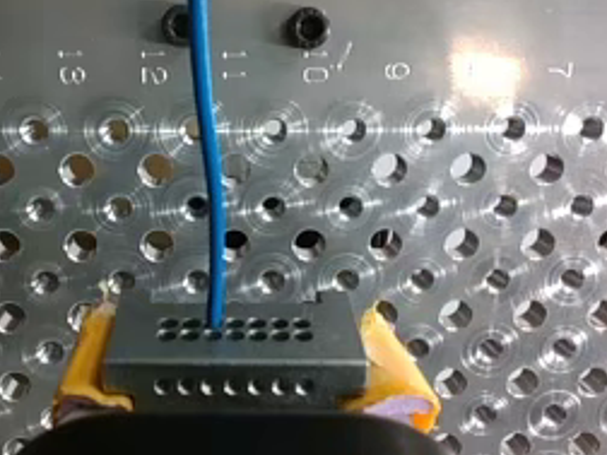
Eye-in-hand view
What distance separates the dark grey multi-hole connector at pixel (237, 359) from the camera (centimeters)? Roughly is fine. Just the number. 10
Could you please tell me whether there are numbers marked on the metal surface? Yes, there are.
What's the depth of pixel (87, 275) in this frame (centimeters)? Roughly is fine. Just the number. 19
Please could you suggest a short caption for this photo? Blue cable above a perforated metal plate
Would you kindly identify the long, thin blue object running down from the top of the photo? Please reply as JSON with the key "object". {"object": "cable"}
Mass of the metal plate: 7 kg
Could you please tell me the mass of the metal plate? The metal plate has a mass of 7 kg.
